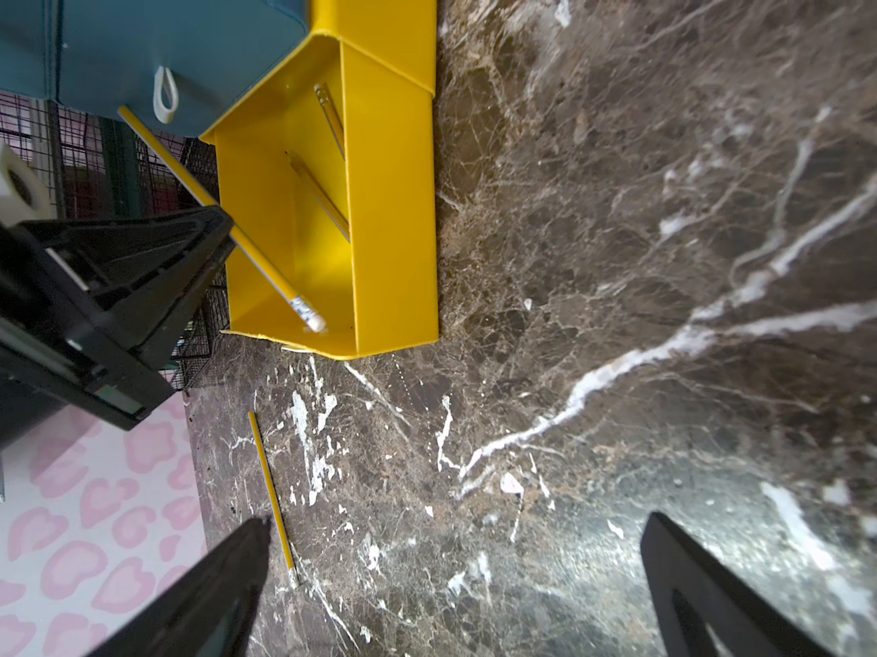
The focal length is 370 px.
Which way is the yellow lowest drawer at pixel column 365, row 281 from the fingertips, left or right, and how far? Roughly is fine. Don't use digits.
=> four centimetres to the left
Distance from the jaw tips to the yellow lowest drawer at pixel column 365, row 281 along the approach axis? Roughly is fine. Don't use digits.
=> ten centimetres
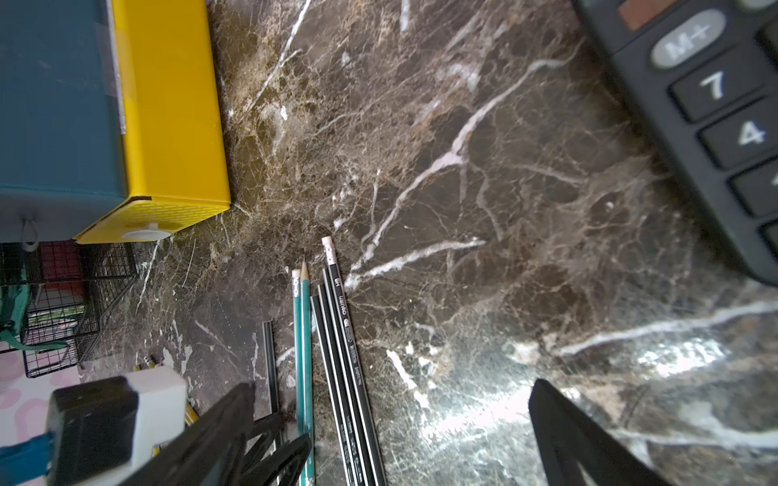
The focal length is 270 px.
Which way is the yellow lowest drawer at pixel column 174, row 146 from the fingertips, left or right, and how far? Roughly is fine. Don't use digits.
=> seventeen centimetres to the left
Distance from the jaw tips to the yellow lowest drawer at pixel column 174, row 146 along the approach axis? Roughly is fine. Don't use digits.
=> seventeen centimetres
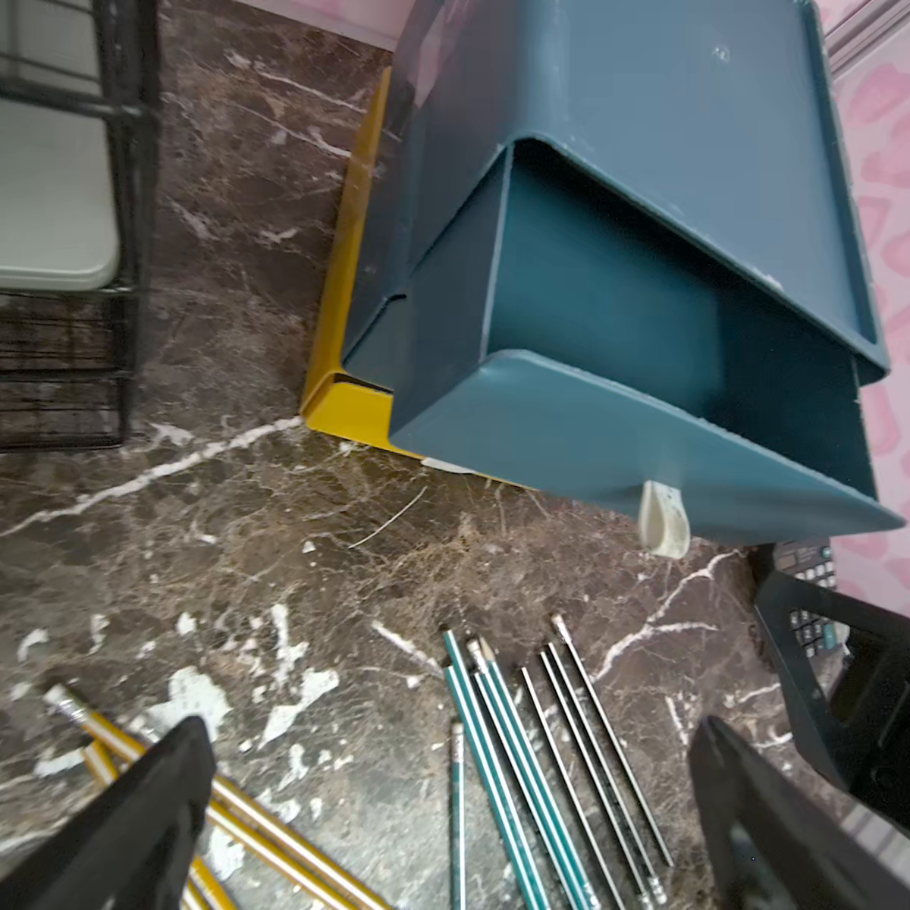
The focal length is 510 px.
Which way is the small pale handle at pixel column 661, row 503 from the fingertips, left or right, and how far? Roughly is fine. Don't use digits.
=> seven centimetres to the right
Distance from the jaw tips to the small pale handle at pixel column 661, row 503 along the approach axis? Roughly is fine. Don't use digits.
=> eight centimetres
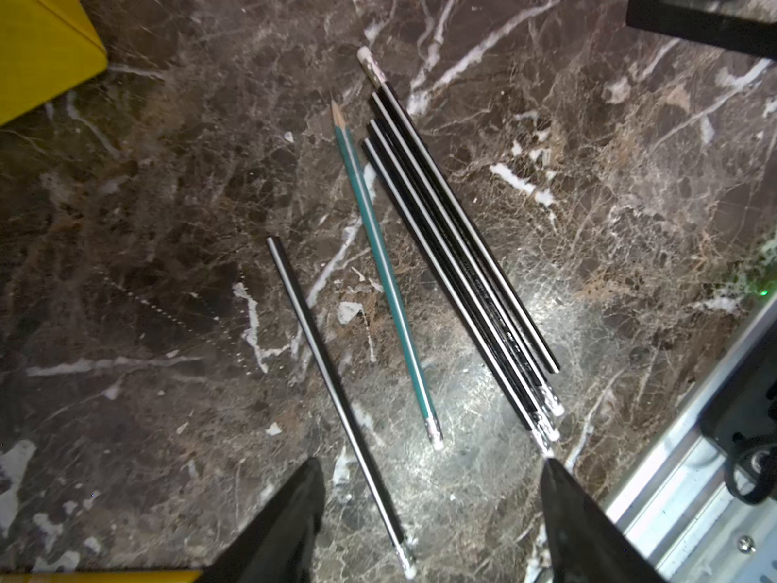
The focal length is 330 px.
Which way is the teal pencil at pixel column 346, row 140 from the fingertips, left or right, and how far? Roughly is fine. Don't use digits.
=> four centimetres to the left
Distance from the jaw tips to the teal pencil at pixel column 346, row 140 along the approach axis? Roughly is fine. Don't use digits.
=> twelve centimetres
